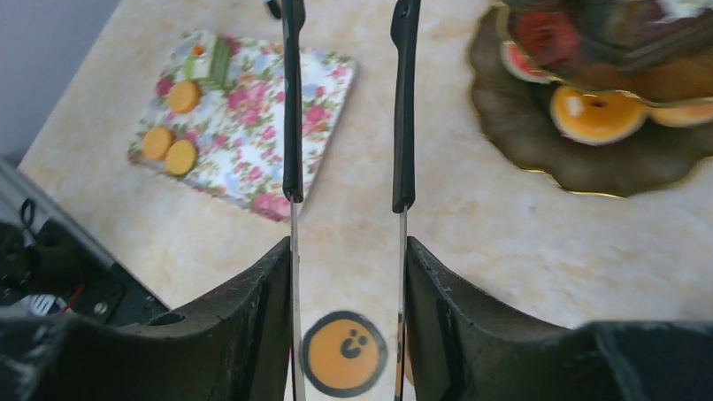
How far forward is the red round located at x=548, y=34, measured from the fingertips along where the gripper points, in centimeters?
16.1 cm
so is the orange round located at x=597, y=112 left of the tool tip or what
nope
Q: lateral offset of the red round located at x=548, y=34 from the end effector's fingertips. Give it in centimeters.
right 12.8 cm
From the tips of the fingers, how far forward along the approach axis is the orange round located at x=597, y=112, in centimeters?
17.9 cm
